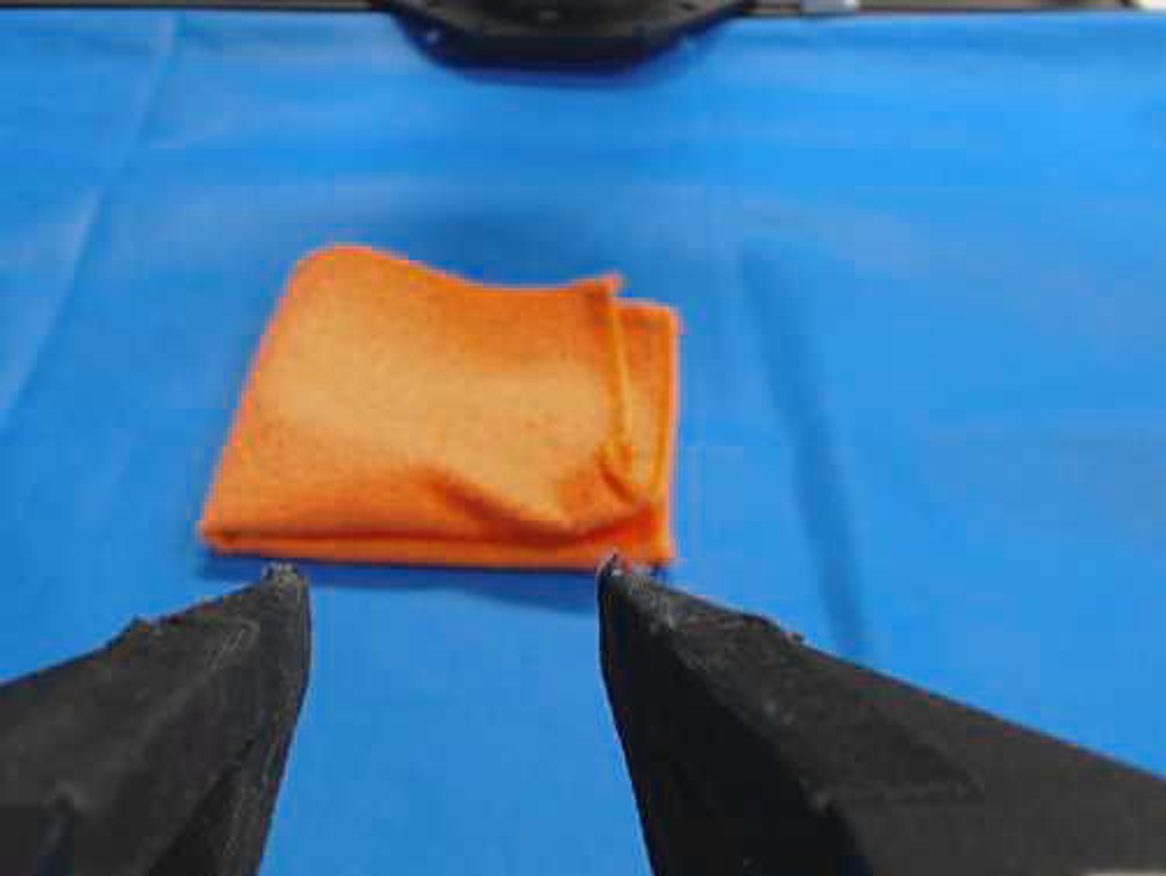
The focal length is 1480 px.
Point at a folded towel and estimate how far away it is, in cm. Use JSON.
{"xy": [442, 417], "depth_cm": 49.1}
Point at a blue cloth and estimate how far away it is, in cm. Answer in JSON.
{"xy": [911, 349], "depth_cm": 54.9}
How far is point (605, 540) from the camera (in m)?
0.457
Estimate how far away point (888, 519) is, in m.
0.478
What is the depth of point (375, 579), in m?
0.460
